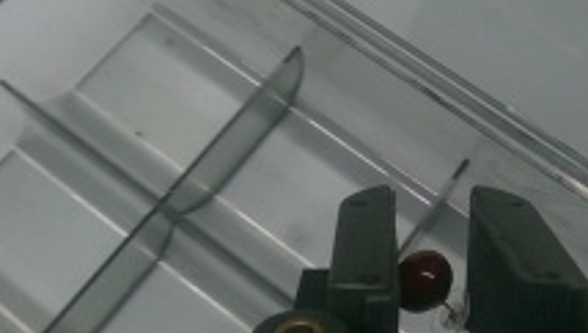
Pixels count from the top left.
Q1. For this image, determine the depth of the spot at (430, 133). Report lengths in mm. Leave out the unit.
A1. 168

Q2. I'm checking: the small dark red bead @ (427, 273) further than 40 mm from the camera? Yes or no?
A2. yes

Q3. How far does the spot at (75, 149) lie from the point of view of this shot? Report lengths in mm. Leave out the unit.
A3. 195

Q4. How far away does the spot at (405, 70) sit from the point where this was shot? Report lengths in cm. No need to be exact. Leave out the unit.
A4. 15

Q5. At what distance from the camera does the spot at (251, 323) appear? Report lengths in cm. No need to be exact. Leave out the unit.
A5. 17

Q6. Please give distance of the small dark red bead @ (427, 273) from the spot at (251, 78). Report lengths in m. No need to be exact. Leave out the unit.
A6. 0.13

